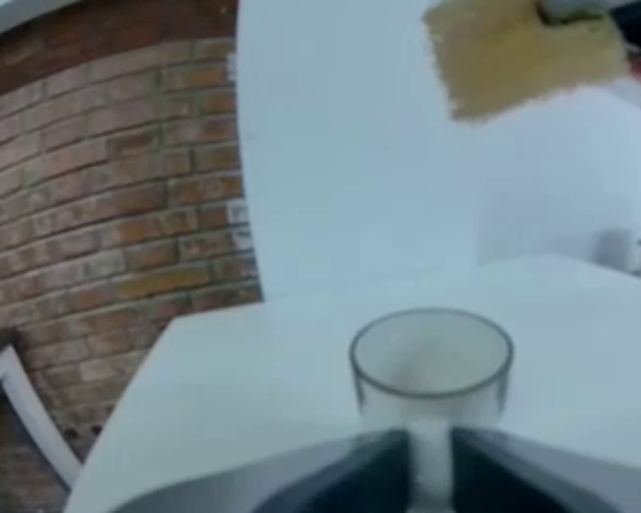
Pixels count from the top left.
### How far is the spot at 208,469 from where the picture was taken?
Depth: 17.8cm.

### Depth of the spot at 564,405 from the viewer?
Roughly 15.3cm.

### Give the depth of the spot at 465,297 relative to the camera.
The spot at 465,297 sits about 38.6cm away.

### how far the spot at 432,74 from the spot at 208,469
About 59.2cm.

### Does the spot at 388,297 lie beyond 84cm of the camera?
no

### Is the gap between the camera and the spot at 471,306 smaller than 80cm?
yes

